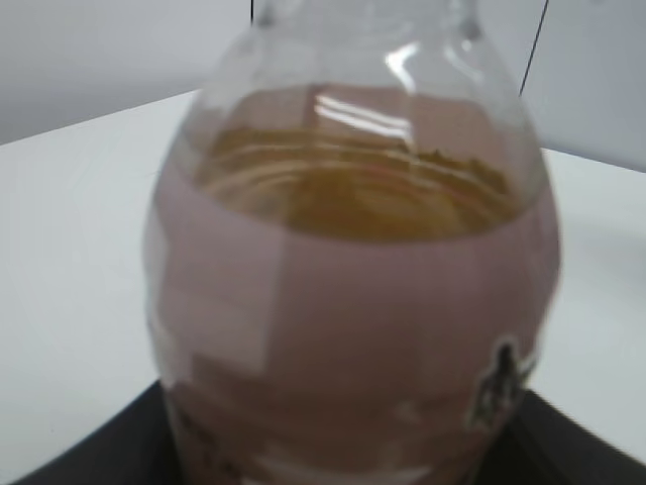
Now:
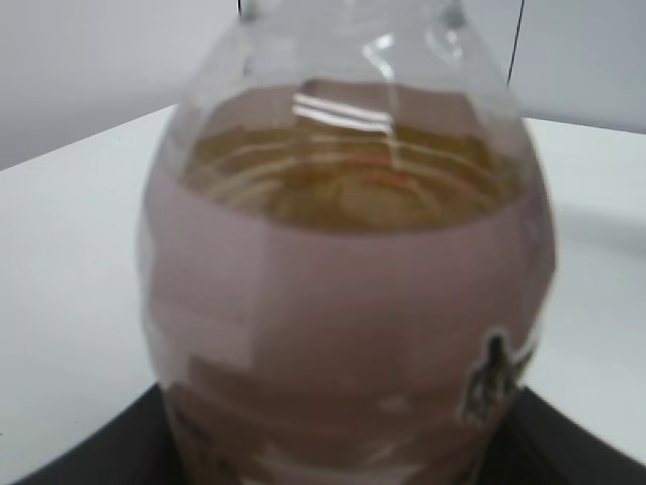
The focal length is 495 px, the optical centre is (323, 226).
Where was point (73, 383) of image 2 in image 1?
[37, 388]
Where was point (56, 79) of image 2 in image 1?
[45, 54]
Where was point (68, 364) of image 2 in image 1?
[33, 366]
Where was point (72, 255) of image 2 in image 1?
[47, 245]
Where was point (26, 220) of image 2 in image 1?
[1, 202]
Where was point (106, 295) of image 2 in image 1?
[80, 293]
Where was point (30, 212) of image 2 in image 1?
[6, 194]
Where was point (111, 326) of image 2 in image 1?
[83, 328]
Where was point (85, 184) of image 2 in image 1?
[67, 169]
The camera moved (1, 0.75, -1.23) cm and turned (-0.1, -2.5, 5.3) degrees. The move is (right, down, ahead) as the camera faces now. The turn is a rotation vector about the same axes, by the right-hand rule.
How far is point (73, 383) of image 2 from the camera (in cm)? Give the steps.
Same point in image 1: (37, 388)
Lens distortion: small
With the camera's turn undone = (37, 388) rotated by (0.1, 2.5, -5.3) degrees = (81, 407)
Disparity in y = 407 − 383 = 24 px
Pixels from centre = 407 − 226 = 181 px
Depth = (focal length × move down − pixels from centre × move ahead) ÷ disparity = (495 × 0.75 − 181 × (-1.23)) ÷ 24 = (371.25 − (-222.63)) ÷ 24 = 593.88 ÷ 24 = 24.7 cm
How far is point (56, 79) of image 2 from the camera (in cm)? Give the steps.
Same point in image 1: (45, 54)
Lens distortion: small
With the camera's turn undone = (45, 54) rotated by (0.1, 2.5, -5.3) degrees = (58, 82)
Disparity in y = 82 − 79 = 3 px, too small to triangulate
Depth by eye ≈ 56.0 cm
